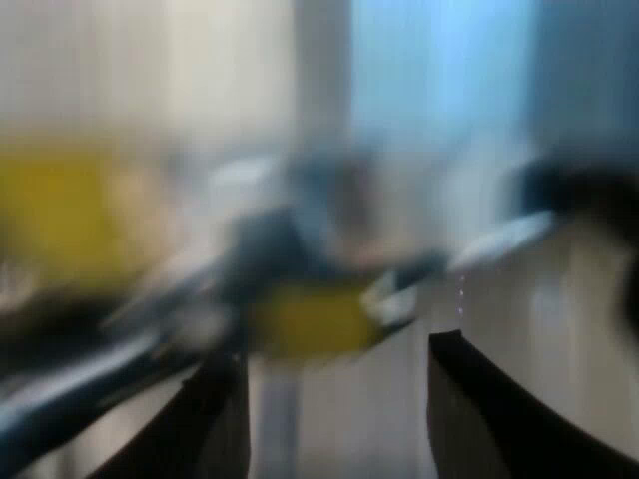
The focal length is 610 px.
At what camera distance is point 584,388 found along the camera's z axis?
170 mm

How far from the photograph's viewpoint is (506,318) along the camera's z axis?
170mm

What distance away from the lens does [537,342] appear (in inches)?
6.68

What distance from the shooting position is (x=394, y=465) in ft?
0.579

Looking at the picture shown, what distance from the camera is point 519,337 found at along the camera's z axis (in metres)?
0.170
